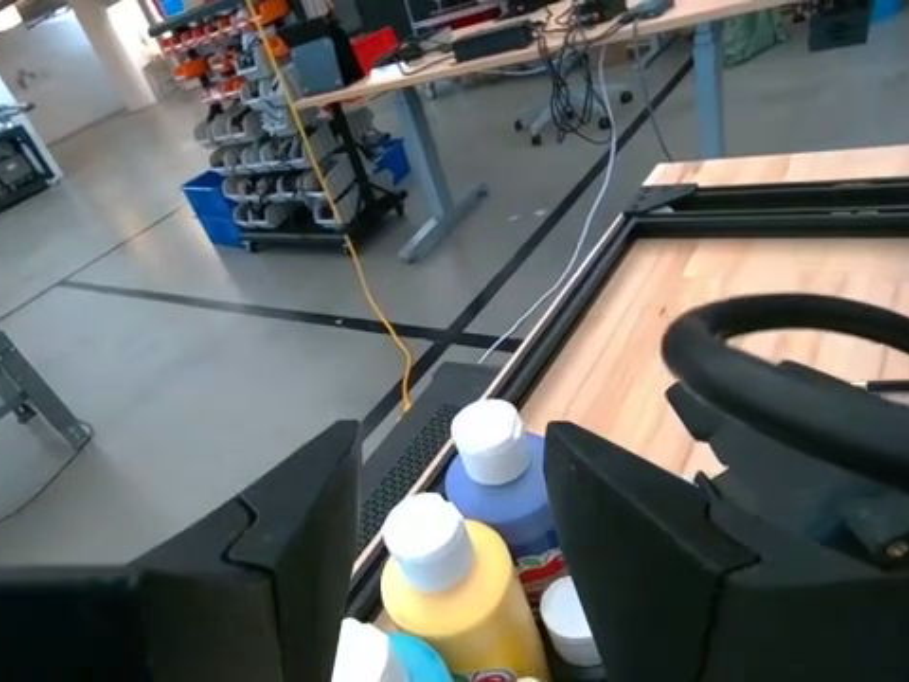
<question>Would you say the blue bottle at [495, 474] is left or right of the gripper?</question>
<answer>right</answer>
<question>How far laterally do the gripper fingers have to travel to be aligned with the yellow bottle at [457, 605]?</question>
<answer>right by 0.3in</answer>
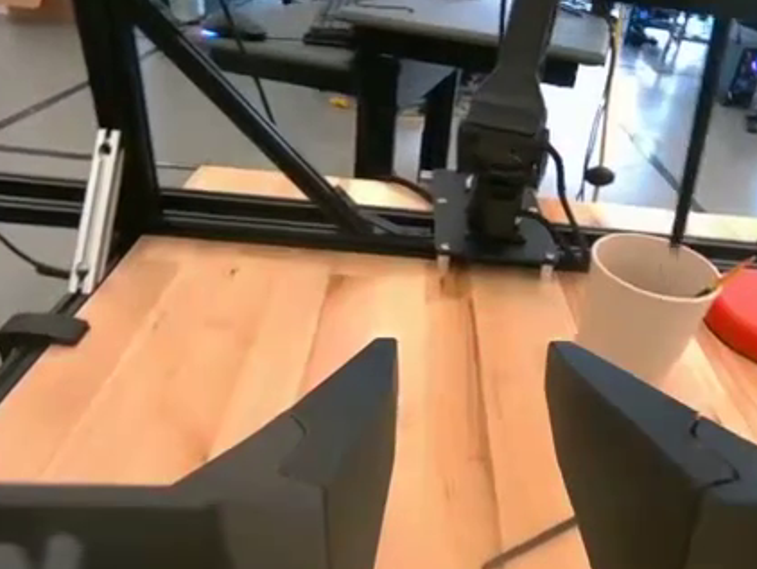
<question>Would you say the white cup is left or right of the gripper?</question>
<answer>right</answer>
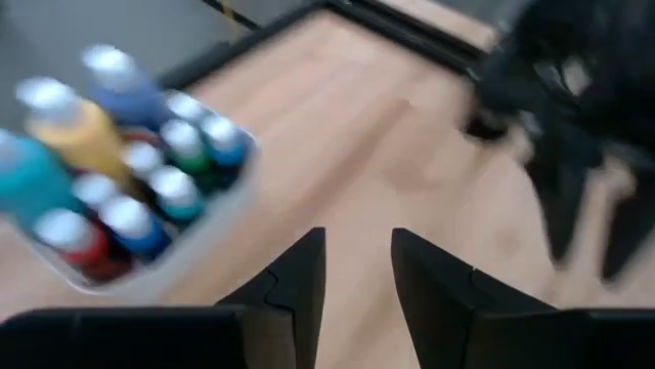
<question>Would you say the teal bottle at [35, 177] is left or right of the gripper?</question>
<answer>left</answer>
